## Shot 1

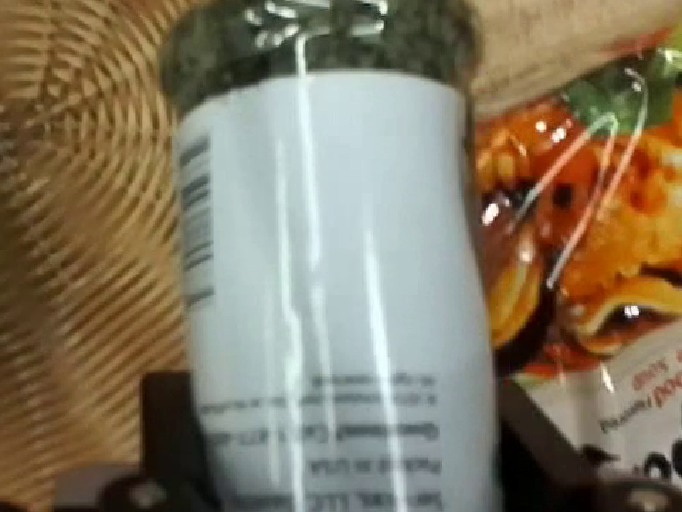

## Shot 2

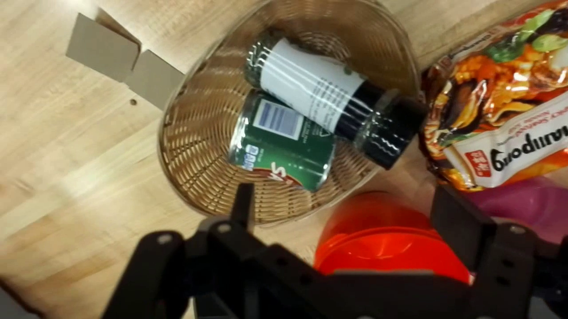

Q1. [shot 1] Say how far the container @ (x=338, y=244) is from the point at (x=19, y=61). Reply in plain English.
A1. Roughly 13.2 centimeters.

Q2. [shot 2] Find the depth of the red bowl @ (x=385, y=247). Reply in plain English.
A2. About 37.3 centimeters.

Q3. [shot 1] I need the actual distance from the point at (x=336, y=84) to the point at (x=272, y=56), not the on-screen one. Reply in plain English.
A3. About 0.9 centimeters, straight-line.

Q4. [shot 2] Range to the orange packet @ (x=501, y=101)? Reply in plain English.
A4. The depth is 23.5 centimeters.

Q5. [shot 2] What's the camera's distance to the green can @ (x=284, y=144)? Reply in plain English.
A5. The green can @ (x=284, y=144) sits about 23.5 centimeters away.

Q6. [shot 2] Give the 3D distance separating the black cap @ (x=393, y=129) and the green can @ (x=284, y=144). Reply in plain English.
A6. My estimate is 7.6 centimeters.

